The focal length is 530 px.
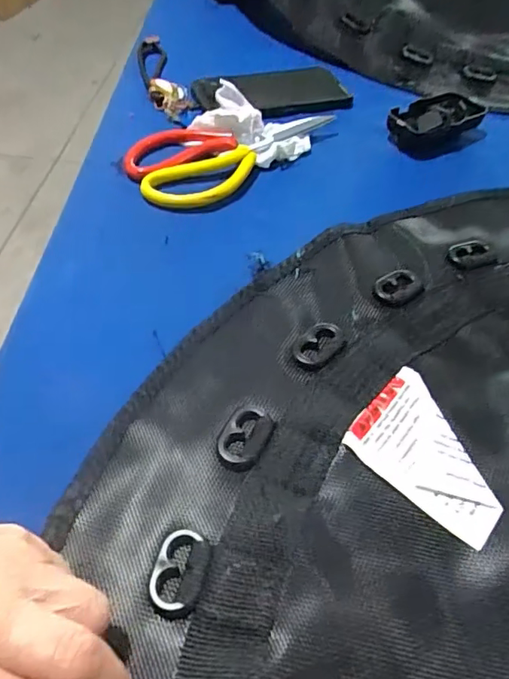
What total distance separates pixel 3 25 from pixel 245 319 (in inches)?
104.40

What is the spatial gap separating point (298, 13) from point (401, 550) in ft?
2.425

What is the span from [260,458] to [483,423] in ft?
0.465

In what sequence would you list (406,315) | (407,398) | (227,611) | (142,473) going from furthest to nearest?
(406,315)
(407,398)
(142,473)
(227,611)

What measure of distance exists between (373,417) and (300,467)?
2.36 inches

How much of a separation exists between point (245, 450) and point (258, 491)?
0.025 metres

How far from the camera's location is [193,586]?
0.258m

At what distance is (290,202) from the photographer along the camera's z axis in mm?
491

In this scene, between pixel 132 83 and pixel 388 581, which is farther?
pixel 132 83

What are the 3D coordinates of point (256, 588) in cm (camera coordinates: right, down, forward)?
(0.1, 12.1, 26.1)

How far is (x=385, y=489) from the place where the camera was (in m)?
0.299

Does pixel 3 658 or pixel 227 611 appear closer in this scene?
pixel 3 658

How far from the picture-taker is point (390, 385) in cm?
34.2

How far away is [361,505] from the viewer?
291 millimetres

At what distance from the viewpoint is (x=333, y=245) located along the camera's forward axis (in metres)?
0.416

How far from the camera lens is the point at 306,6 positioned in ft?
2.438

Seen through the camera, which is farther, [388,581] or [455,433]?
[455,433]

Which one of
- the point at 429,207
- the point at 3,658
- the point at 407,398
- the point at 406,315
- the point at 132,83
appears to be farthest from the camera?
the point at 132,83

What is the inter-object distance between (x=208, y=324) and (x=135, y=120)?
0.874ft

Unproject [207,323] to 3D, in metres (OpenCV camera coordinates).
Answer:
(-0.033, -0.011, 0.373)

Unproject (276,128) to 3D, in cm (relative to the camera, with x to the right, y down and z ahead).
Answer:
(2.1, -20.4, 51.7)

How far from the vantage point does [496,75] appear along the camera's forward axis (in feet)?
2.152

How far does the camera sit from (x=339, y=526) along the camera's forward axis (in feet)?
0.919
